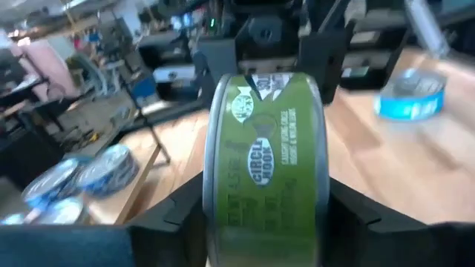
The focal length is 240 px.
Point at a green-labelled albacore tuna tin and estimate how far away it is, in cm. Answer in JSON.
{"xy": [266, 184], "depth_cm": 7.2}
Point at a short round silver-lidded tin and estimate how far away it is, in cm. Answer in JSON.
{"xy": [109, 173], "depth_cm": 33.4}
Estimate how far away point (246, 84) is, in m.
0.087
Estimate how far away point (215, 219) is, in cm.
7.4
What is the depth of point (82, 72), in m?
3.653
